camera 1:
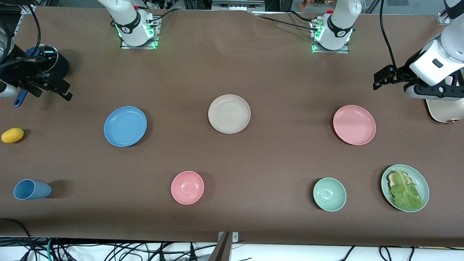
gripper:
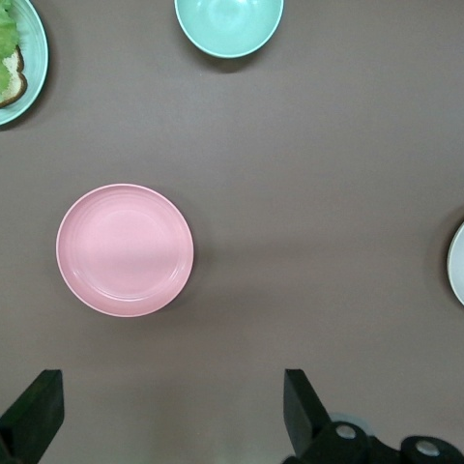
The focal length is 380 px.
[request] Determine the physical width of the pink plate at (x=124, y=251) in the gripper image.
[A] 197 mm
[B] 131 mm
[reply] A
